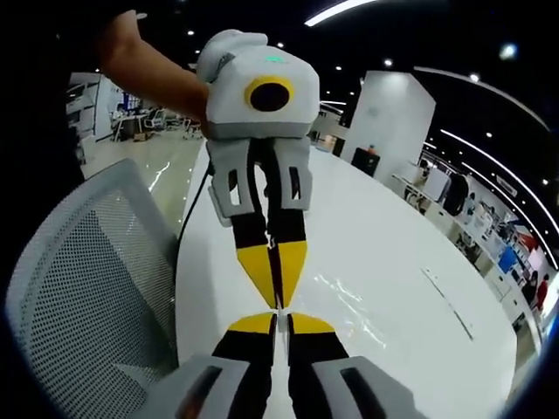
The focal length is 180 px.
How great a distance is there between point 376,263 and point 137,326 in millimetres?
456

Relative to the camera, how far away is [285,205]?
5.25 inches

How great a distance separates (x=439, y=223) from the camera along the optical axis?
167.9 centimetres

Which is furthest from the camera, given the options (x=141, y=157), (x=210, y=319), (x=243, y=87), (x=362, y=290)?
(x=141, y=157)

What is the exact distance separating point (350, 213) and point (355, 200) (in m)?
0.155

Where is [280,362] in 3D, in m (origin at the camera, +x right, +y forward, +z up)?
(0.001, 0.172, -0.161)

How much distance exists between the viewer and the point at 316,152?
1463 mm

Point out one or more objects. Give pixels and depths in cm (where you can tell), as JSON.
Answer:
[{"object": "mesh chair", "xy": [78, 297]}, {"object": "clear plastic zip bag", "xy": [349, 305]}, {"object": "white table", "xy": [403, 263], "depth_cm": 41.2}]

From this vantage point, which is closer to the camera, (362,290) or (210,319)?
(210,319)

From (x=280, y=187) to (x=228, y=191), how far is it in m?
0.038

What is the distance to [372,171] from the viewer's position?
2.444m

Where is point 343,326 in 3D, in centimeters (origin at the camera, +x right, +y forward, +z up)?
(9.4, 23.1, -15.2)

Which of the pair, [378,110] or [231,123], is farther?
[378,110]

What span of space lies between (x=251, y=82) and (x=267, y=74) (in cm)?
1.0

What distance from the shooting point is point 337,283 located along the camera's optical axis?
0.306 metres

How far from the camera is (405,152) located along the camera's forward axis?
7.763 ft

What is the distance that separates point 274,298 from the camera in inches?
5.06

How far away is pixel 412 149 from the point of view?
7.769ft
